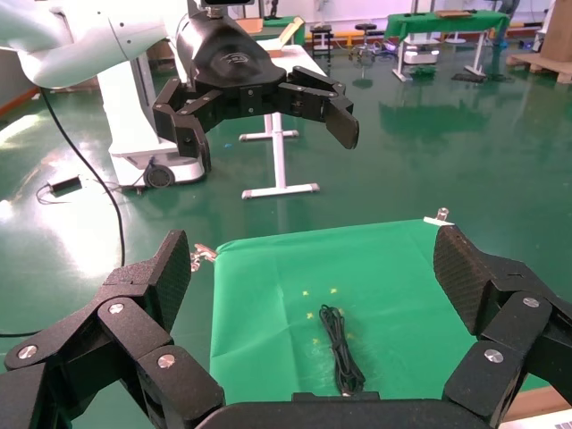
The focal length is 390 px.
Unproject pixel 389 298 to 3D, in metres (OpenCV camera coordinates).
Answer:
(0.196, 0.160, 0.736)

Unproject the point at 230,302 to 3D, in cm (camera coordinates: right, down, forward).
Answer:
(-10.6, 16.7, 73.8)

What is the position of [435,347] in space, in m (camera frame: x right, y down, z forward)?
(0.249, 0.221, 0.643)

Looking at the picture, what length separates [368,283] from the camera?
77.1 cm

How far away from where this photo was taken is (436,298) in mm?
737

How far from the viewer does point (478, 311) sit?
117 mm

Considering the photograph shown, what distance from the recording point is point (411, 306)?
72.1 cm

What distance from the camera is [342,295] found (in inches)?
29.41

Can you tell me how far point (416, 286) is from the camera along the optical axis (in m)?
0.763

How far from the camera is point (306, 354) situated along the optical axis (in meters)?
0.636

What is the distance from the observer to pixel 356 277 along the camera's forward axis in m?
0.788

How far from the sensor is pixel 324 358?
0.625 m
